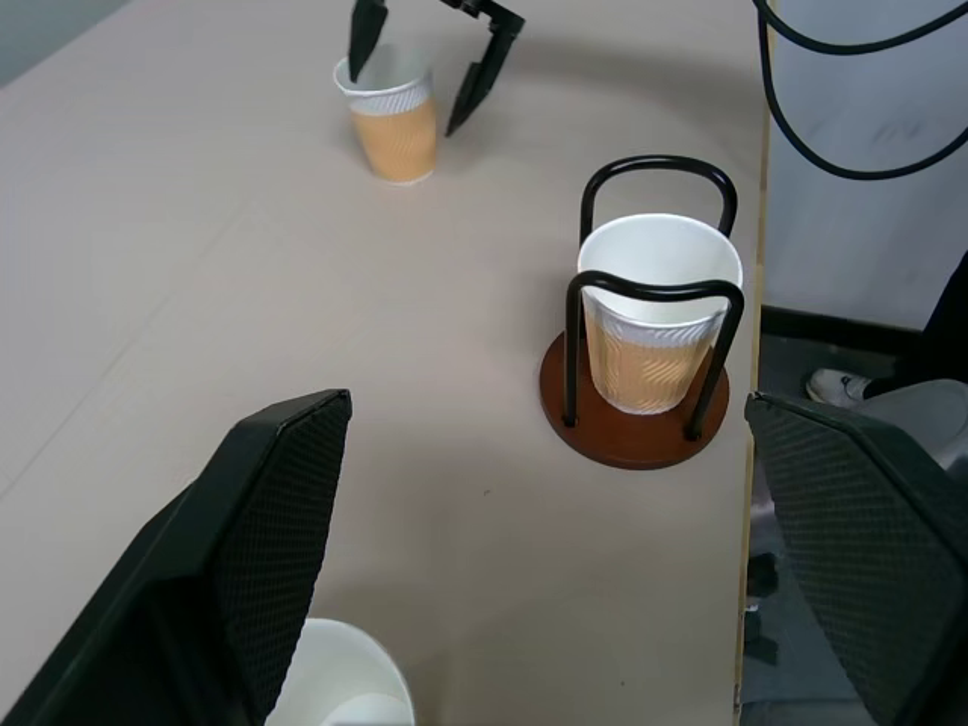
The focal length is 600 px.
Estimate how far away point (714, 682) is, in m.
0.257
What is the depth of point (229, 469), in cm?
7.0
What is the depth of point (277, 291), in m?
0.419
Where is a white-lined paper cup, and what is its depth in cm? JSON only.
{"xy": [390, 94], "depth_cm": 41.1}
